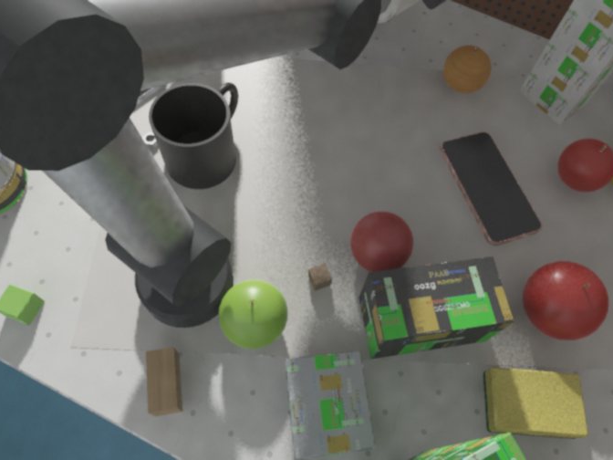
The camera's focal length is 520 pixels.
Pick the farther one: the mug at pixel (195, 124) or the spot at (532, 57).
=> the spot at (532, 57)
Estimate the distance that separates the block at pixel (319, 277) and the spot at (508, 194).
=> 254 mm
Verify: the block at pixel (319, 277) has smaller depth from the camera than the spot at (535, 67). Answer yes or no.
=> yes
